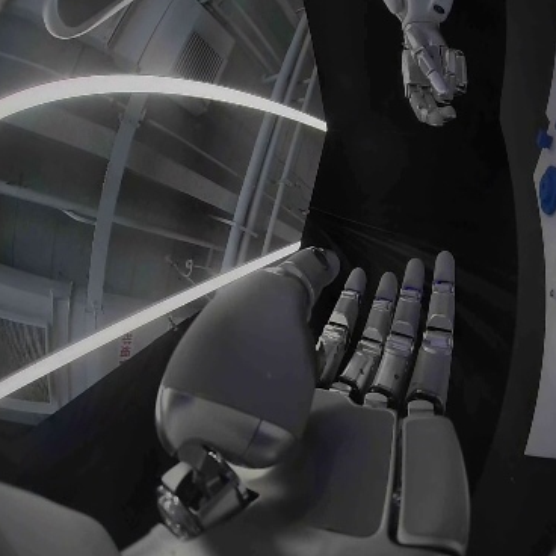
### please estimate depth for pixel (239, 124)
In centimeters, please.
About 235.7 centimeters.

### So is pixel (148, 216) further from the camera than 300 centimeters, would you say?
nope

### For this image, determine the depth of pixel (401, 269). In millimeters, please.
Close to 904 millimeters.

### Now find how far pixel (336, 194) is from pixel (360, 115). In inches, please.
I get 18.9 inches.

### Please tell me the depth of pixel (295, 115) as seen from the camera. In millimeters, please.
The camera is 1723 millimeters from pixel (295, 115).

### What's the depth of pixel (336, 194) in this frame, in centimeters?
That's 139.5 centimeters.

